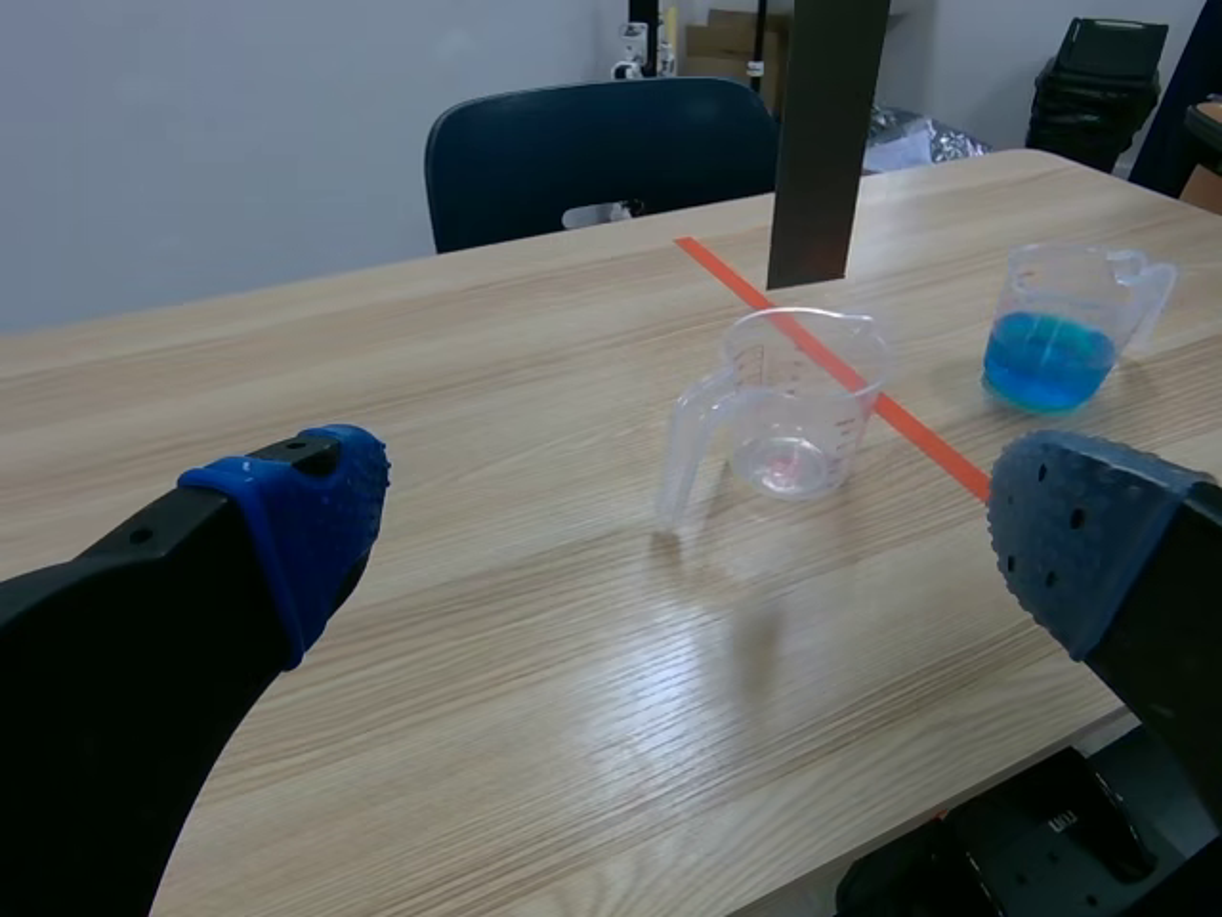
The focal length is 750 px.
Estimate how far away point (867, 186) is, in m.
0.831
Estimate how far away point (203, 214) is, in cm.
96.4
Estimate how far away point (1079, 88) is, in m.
1.897
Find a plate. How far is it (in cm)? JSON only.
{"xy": [821, 134], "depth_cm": 32.6}
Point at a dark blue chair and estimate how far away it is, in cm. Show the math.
Pixel: (594, 161)
Edge pixels: (587, 84), (608, 200)
Size in pixels = sqrt((608 - 587)**2 + (200 - 84)**2) = 118 px
Physical size ~ 12.1 cm
Depth = focal length * physical size / size in pixels = 750 * 12.1 / 118 = 76.9 cm
